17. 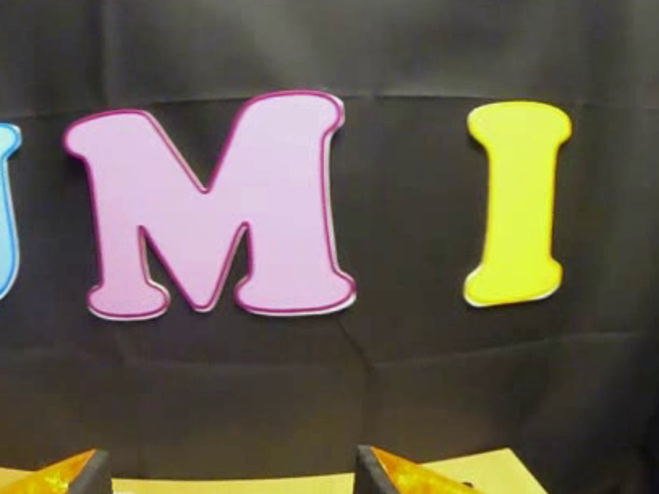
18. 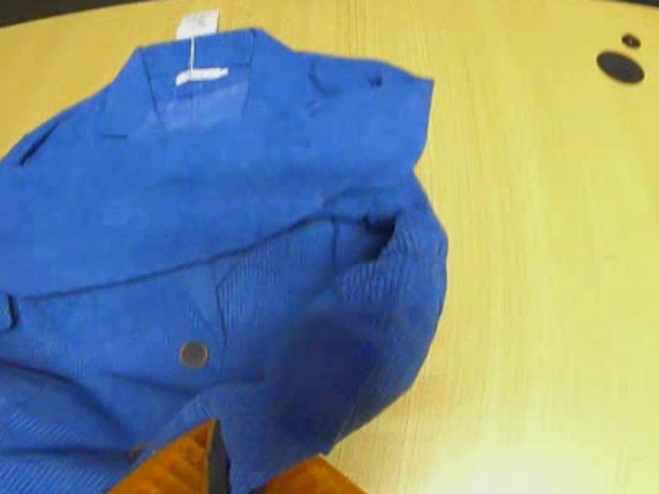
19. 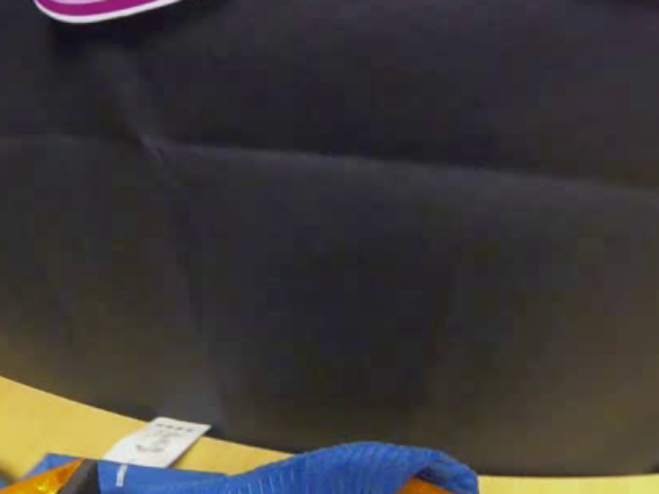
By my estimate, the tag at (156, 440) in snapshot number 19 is thirty-five centimetres from the camera.
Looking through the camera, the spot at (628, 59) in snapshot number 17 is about sixty-three centimetres away.
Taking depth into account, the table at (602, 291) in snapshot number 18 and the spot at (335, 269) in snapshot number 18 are twenty-one centimetres apart.
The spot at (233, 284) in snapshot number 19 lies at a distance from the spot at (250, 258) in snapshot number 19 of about three centimetres.
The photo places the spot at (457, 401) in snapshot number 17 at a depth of seventy-two centimetres.
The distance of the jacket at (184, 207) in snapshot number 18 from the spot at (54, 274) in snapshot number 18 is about twelve centimetres.
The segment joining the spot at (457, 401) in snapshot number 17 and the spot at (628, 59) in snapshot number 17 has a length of sixty-two centimetres.
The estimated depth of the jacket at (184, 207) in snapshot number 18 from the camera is thirty-eight centimetres.
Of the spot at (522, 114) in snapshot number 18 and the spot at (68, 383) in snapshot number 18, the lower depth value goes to the spot at (68, 383) in snapshot number 18.
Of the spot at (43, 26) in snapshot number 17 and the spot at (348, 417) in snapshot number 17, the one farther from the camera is the spot at (348, 417) in snapshot number 17.
